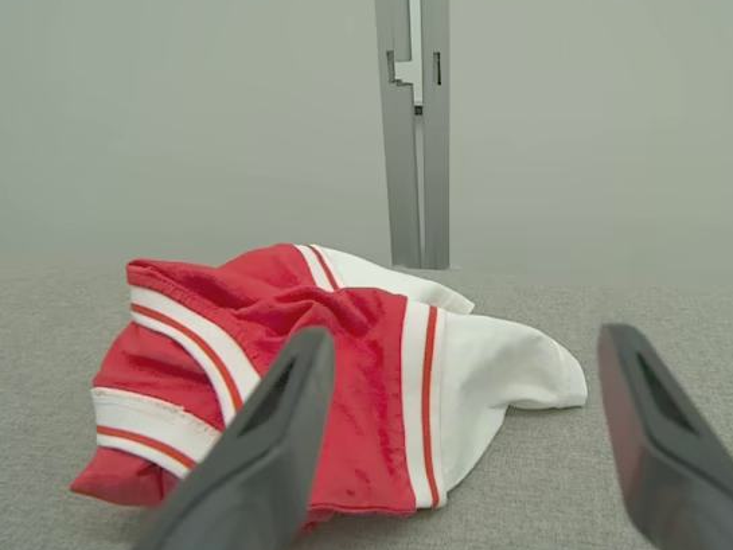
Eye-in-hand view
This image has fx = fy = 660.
In terms of distance to the camera, between the spot at (468, 229) and the spot at (308, 266) the larger belongs to the spot at (468, 229).
distance from the spot at (597, 50) to the spot at (549, 396) is roughly 20in
The spot at (308, 266) and the spot at (600, 102) are 20in apart.
The spot at (597, 50) lies at roughly 28in from the camera.
Between the spot at (211, 344) and the spot at (600, 102), the one more in the foreground is the spot at (211, 344).
The spot at (195, 279) lies at roughly 12in from the camera.
From the lens, the spot at (549, 396) is about 13in away.
A string stretched from the spot at (211, 344) to the spot at (468, 229) would measure 23in.
